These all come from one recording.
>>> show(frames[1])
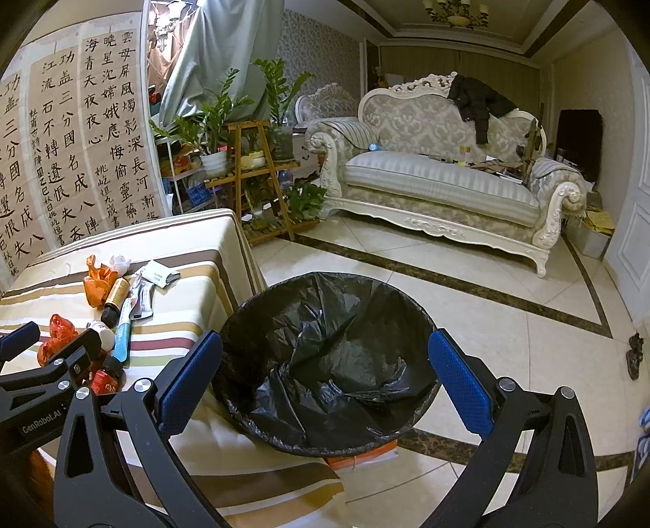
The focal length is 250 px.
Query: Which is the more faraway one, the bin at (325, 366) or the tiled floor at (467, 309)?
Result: the tiled floor
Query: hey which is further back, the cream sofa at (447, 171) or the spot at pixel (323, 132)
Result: the spot at pixel (323, 132)
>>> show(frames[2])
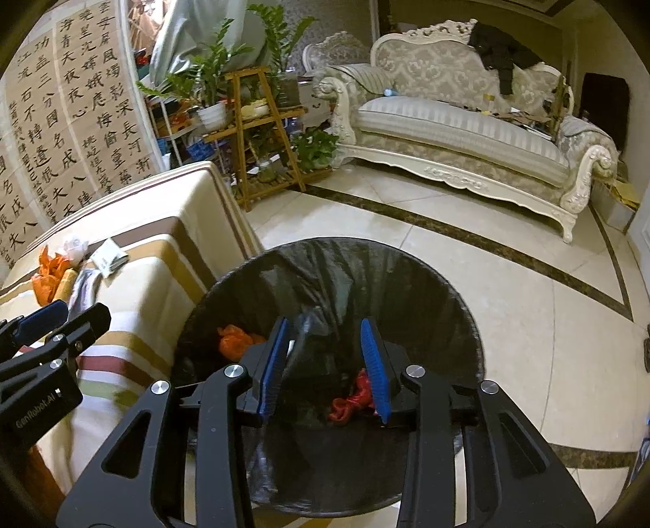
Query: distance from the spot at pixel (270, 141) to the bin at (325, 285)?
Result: 4.0 feet
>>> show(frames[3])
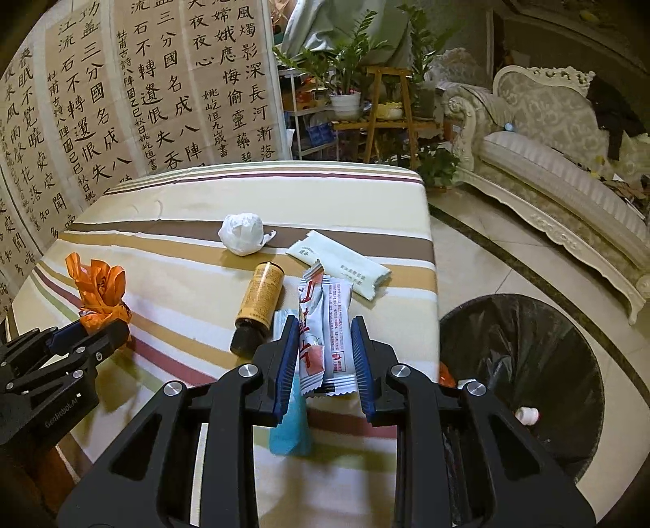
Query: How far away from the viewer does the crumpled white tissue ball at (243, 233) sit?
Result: 0.7 feet
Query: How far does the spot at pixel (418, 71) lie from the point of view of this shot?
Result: 3.0 feet
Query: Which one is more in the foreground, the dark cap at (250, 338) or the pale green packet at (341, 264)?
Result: the dark cap
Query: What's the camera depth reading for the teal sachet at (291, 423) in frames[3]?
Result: 0.4 feet
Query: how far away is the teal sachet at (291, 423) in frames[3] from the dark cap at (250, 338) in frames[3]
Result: 0.2 feet
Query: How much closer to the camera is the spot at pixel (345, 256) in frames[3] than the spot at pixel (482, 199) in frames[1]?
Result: 3.1 feet
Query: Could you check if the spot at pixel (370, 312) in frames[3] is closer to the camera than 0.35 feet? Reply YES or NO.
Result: NO
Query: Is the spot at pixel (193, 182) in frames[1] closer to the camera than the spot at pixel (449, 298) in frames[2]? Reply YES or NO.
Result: NO
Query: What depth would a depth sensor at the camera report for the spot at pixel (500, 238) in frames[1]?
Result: 4.0 feet
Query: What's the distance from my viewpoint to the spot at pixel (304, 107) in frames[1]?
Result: 8.7 feet
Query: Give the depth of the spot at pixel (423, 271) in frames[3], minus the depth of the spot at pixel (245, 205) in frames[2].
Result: -3.8 feet
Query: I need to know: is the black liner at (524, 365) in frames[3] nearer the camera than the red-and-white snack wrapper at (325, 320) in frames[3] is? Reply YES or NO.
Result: NO
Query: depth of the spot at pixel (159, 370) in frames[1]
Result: 0.5 feet
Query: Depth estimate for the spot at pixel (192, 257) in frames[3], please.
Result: 0.8 feet
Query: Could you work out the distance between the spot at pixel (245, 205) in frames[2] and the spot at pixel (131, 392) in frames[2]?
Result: 4.5 feet
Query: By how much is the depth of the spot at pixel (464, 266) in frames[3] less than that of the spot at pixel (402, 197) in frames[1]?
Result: 1.4 feet
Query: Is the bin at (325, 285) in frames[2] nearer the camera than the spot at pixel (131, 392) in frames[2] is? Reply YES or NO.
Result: NO
